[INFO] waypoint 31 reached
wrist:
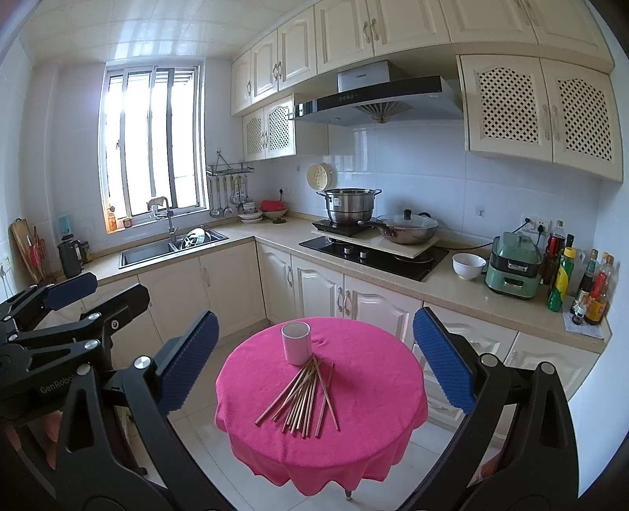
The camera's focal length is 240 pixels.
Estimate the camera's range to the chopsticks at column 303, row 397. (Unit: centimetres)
approximately 51.2 centimeters
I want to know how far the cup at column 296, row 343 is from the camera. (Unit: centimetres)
approximately 61.1 centimeters
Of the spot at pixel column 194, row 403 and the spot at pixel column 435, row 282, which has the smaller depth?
the spot at pixel column 435, row 282
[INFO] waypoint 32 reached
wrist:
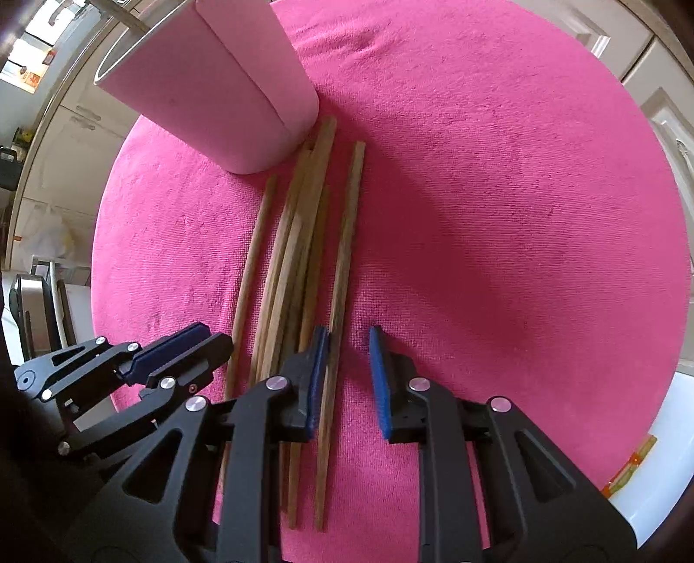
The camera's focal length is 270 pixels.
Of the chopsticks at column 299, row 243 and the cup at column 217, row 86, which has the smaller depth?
the cup
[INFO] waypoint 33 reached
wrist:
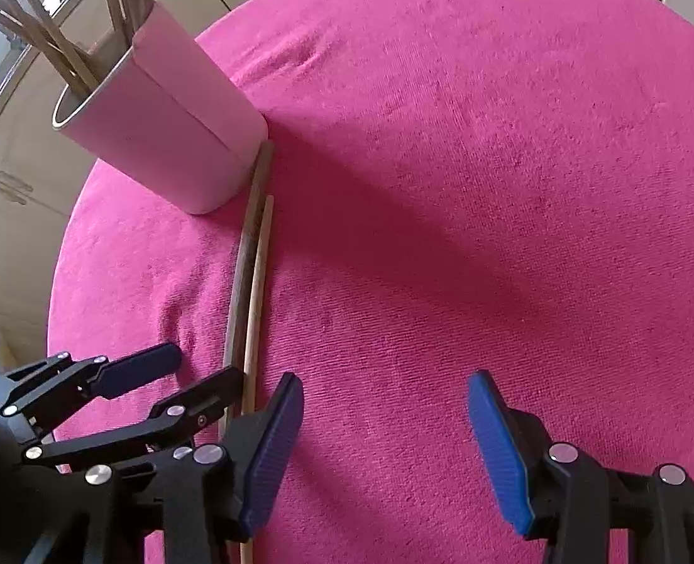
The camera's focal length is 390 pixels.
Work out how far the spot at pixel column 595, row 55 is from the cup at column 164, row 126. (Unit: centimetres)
approximately 22.7 centimeters
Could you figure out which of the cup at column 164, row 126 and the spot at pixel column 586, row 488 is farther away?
the cup at column 164, row 126
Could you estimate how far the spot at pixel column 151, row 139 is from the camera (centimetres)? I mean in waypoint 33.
approximately 15.9 centimeters
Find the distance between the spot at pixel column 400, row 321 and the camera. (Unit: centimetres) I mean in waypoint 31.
approximately 93.7 centimeters
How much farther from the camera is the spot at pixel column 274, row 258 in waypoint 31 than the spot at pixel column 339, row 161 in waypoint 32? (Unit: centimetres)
140.7 centimeters
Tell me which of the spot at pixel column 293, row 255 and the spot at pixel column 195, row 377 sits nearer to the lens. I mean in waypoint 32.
the spot at pixel column 195, row 377
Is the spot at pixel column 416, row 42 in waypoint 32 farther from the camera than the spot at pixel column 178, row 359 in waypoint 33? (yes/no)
no
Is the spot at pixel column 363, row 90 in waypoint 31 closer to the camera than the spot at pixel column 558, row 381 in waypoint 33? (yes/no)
no
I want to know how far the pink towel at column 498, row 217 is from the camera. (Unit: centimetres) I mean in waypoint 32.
approximately 11.7 centimeters
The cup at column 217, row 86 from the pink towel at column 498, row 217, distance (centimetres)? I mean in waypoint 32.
approximately 13.9 centimeters
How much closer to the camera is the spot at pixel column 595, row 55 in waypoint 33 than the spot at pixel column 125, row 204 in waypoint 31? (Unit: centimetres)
131.6 centimeters
